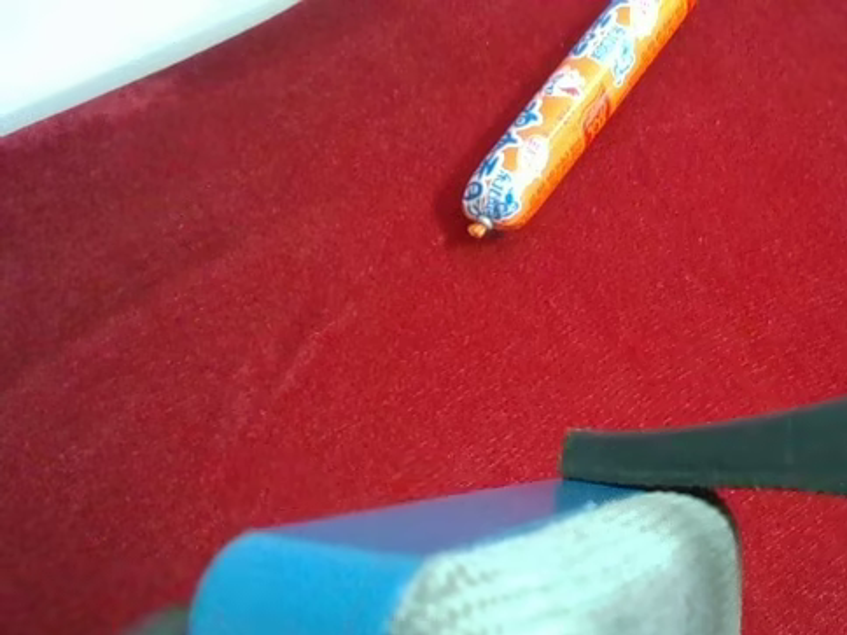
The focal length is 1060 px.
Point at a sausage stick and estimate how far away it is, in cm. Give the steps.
Position in the image: (571, 104)
Opposite edges: (544, 86), (601, 130)
Span in the image = sqrt((601 - 544)^2 + (130 - 86)^2) = 72 px
Physical span ≈ 3.0 cm
Distance = focal length * physical span / span in the image = 1060 * 3.0 / 72 = 44.2 cm
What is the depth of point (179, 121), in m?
0.408
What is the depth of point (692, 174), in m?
0.462
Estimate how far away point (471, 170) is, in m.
0.433
